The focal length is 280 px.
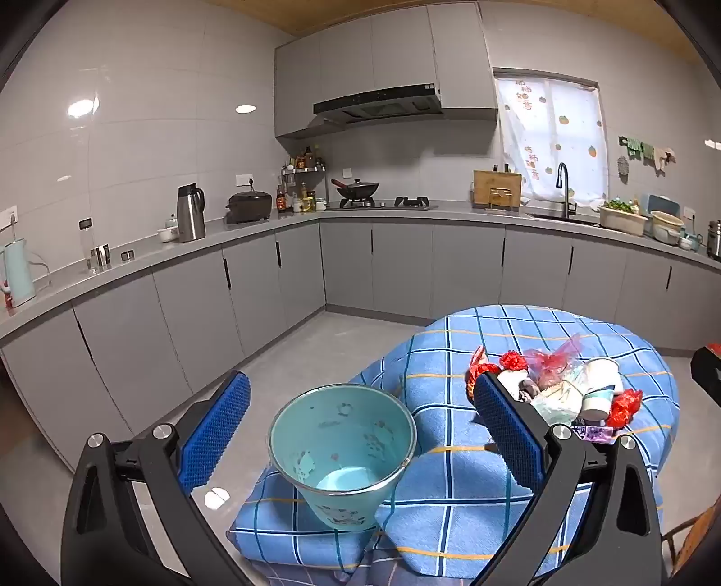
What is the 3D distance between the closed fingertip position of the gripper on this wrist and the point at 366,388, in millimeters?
354

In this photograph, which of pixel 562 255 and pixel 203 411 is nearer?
pixel 203 411

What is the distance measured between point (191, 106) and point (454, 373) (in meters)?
2.098

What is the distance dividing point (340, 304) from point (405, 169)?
119.1cm

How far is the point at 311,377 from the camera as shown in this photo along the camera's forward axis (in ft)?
4.695

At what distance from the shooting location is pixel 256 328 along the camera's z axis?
151.1 centimetres

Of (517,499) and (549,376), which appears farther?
(549,376)

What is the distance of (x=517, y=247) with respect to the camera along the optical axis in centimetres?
139.6

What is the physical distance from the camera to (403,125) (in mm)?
1920

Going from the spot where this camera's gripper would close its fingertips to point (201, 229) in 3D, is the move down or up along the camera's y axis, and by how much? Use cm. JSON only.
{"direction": "up", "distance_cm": 34.5}

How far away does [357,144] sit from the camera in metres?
2.140

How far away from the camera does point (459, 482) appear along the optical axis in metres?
0.279

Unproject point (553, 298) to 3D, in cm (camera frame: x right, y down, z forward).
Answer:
(115.4, 1.4, 138.4)

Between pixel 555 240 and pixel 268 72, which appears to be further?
pixel 268 72

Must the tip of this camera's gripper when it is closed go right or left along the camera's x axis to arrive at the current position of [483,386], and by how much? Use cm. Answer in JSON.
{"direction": "right", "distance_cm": 5.0}

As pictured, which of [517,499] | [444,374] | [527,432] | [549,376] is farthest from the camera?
[444,374]

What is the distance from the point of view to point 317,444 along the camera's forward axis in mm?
479

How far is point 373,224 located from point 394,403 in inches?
57.95

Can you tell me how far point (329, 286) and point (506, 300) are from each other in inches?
49.32

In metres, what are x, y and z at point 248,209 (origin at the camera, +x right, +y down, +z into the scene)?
(-0.710, -0.552, 1.608)

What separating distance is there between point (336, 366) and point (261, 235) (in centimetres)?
84.4

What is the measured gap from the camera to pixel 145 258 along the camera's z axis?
2.793ft

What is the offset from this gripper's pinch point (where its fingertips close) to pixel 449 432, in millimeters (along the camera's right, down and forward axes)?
(118, 147, 197)

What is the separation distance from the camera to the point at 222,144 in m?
1.622

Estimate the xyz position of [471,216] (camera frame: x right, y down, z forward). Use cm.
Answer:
(62.4, -45.1, 144.5)

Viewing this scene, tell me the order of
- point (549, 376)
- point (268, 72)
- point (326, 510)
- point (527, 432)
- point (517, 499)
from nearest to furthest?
1. point (527, 432)
2. point (517, 499)
3. point (326, 510)
4. point (549, 376)
5. point (268, 72)

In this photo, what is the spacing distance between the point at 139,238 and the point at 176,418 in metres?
1.037
